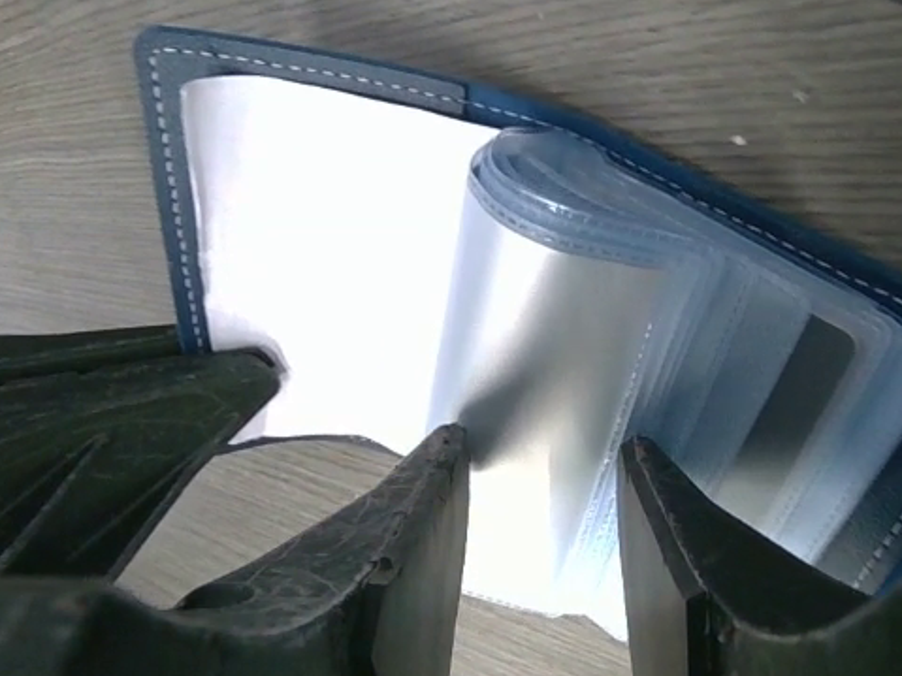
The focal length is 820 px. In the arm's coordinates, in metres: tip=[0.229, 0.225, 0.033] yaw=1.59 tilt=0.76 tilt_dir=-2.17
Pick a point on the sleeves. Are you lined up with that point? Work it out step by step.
Sleeves: at (582, 319)
Spot straight below the gripper: (546, 445)
Gap right in the image ~ 0.008 m
Gap up in the image ~ 0.027 m
Image right, in the arm's axes = (cos(yaw), sin(yaw)) = (cos(1.59), sin(1.59)) = (-0.019, 1.000)
Image up, in the arm's axes = (-sin(yaw), cos(yaw)) = (-1.000, -0.019)
Move = gap right * image right + gap up * image up = 0.008 * (-0.019, 1.000) + 0.027 * (-1.000, -0.019) = (-0.027, 0.007) m
New position = tip + move = (0.229, 0.225) + (-0.027, 0.007) = (0.202, 0.232) m
Length of the move = sqrt((-0.027)**2 + 0.007**2) = 0.028 m
Lined up (within 0.02 m)? 0.028 >= 0.02, so no
